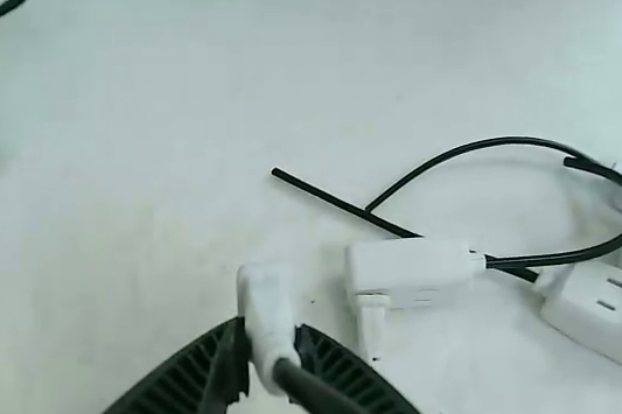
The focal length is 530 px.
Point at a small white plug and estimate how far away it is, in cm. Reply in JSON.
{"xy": [261, 299], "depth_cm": 13.8}
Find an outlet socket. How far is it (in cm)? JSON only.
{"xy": [603, 299], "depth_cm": 20.9}
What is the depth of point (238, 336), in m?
0.132
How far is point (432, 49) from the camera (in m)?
0.323
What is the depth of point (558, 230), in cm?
24.9
